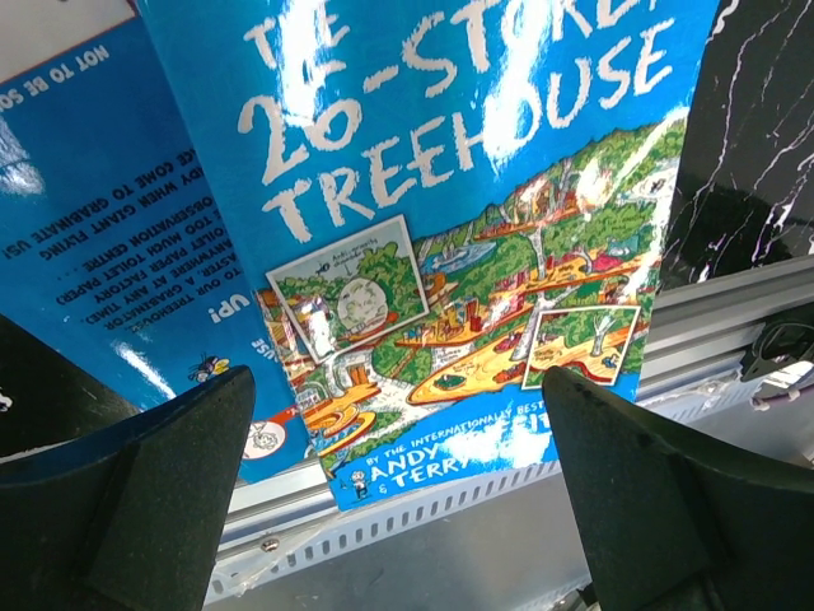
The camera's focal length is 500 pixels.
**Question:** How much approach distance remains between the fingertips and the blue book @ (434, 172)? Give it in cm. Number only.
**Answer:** 2.3

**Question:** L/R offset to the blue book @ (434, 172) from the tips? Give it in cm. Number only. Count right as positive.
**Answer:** +0.8

